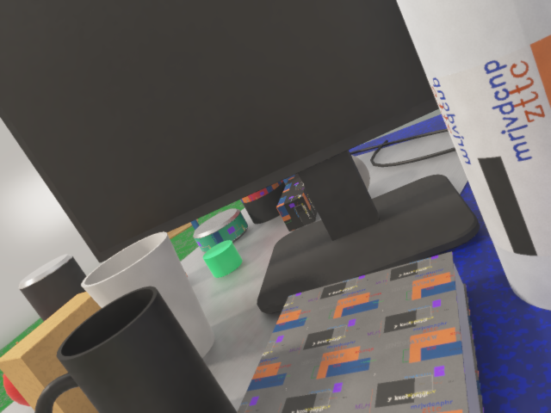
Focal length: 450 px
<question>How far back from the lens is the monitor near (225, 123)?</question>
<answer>Roughly 448 mm</answer>
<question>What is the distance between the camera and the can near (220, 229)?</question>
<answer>Roughly 678 mm</answer>
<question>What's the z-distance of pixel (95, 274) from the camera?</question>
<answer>Roughly 426 mm</answer>
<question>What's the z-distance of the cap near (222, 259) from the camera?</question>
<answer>Roughly 575 mm</answer>
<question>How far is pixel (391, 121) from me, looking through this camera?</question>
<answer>Roughly 426 mm</answer>
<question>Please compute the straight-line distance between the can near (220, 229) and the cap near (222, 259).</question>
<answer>Roughly 110 mm</answer>
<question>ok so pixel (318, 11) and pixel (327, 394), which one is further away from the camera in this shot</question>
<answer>Pixel (318, 11)</answer>
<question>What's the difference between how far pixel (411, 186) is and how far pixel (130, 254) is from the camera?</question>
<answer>Roughly 71 mm</answer>
